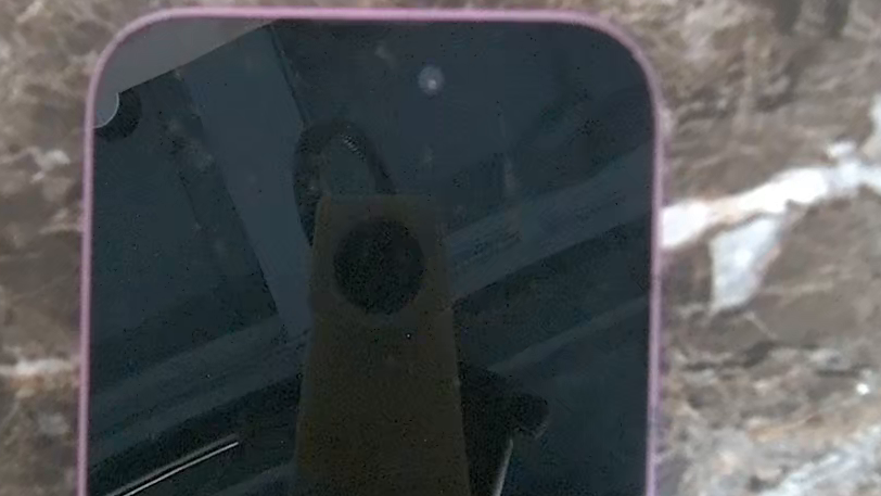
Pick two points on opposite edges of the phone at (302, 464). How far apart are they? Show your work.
Physical size: about 7.2 cm
Edges: (81, 461), (649, 470)
Size in the image = sqrt((649 - 81)^2 + (470 - 461)^2) = 568 px
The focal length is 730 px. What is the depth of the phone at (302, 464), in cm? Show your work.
Distance = focal length * physical size / size in the image = 730 * 7.2 / 568 = 9.3 cm
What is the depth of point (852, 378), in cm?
9.9
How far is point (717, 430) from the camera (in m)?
0.099
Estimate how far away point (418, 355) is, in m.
0.093
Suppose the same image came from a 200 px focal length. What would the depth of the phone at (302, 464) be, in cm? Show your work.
Distance = focal length * physical size / size in the image = 200 * 7.2 / 568 = 2.5 cm
